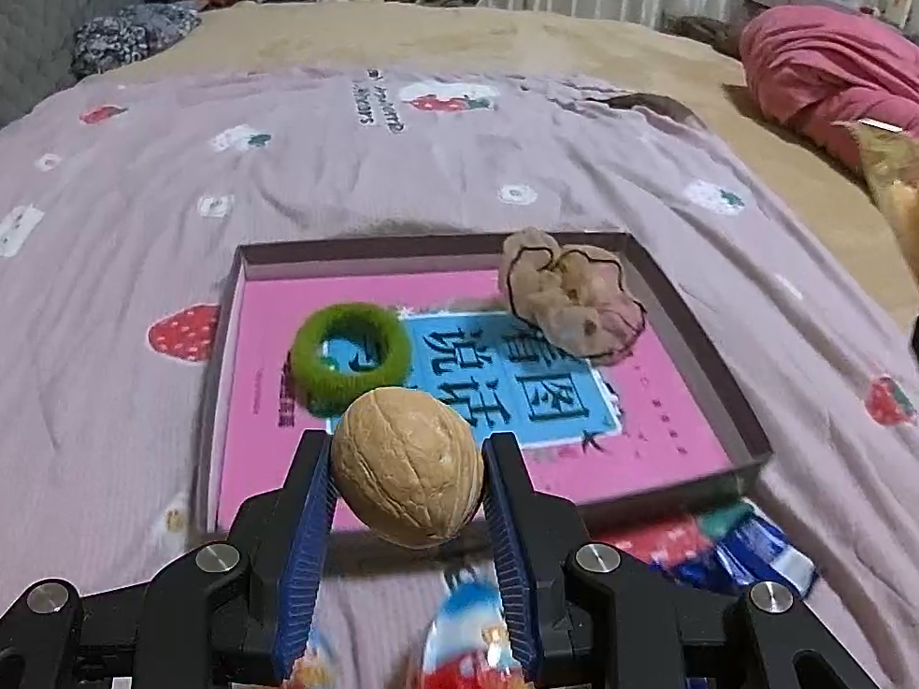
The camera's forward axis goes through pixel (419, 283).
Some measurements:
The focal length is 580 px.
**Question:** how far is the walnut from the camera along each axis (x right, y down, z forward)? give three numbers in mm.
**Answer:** [-1, 33, 101]

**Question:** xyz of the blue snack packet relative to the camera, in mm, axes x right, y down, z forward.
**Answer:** [164, 125, 226]

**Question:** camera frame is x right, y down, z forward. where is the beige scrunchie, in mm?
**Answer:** [107, -2, 375]

